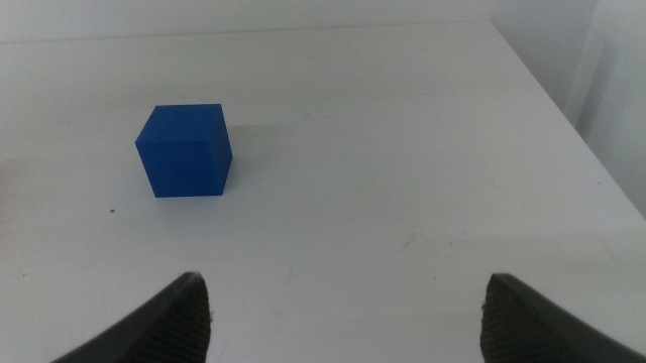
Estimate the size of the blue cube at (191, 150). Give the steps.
True size ≈ 7.2 cm
Endpoints: (139, 152), (230, 149)
Apparent size = sqrt((230 - 139)^2 + (152 - 149)^2) = 91 px
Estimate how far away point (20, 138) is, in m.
0.42
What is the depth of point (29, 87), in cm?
49.6
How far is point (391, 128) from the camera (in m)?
0.41
